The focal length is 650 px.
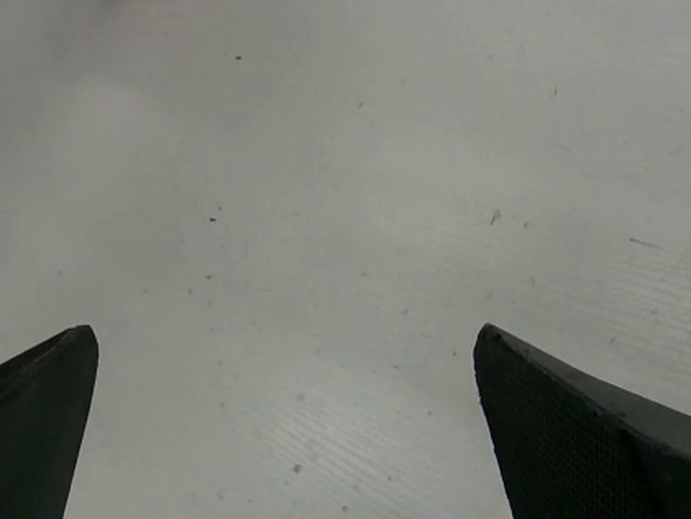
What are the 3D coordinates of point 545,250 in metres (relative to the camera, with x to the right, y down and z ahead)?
(0.089, -0.004, 0.298)

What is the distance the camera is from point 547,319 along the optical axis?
0.957ft

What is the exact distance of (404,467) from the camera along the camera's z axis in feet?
1.006

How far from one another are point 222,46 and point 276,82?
0.187 ft

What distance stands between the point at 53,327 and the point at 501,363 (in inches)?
15.12

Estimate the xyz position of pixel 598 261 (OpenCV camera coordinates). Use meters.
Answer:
(0.108, 0.001, 0.288)

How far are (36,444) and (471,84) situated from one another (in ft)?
0.911

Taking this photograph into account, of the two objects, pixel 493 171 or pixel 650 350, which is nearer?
pixel 650 350

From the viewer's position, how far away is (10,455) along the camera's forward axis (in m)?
0.099

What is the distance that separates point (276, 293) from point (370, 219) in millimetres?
67

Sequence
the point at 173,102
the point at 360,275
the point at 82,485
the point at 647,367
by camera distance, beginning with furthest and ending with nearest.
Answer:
the point at 173,102, the point at 82,485, the point at 360,275, the point at 647,367

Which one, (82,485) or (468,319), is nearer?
(468,319)

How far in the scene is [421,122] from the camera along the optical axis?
33.9 centimetres

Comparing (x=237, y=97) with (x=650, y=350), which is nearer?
(x=650, y=350)

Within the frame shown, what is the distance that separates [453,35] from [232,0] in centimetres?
16.2

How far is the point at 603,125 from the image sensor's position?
0.977ft

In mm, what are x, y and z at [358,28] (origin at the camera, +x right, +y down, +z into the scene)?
(7, -132, 369)

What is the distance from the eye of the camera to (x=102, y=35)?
475mm

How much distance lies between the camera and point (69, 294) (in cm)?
43.5

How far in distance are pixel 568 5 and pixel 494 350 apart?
0.786 feet

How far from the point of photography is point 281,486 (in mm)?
333

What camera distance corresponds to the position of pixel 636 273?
0.919 ft

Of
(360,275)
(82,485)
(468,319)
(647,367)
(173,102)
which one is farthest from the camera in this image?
(173,102)
